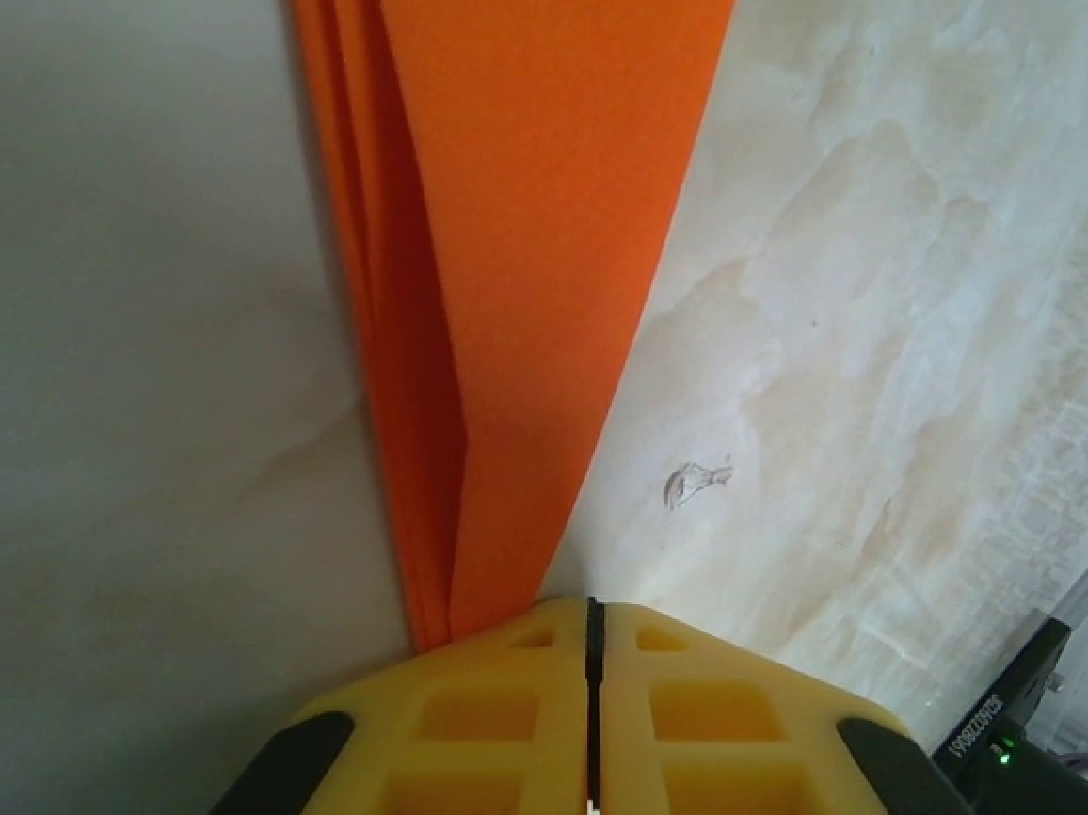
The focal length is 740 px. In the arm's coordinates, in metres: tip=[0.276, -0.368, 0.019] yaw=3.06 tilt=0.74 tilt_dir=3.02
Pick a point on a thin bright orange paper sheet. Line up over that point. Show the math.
Thin bright orange paper sheet: pixel (512, 63)
Where the gripper would land: (579, 625)
Offset right in the image ≈ -0.009 m
Offset up in the image ≈ 0.069 m
Image right, in the arm's axes = (cos(yaw), sin(yaw)) = (cos(3.06), sin(3.06)) = (-0.997, 0.082)
Image up, in the arm's axes = (-sin(yaw), cos(yaw)) = (-0.082, -0.997)
Move = offset right · image right + offset up · image up = -0.009 · (-0.997, 0.082) + 0.069 · (-0.082, -0.997) = (0.003, -0.070) m
New position = tip + move = (0.276, -0.368) + (0.003, -0.070) = (0.279, -0.438) m
Distance to move = √(0.003² + (-0.070)²) = 0.070 m
Lined up already (within 0.02 m)? 0.070 ≥ 0.02, so no
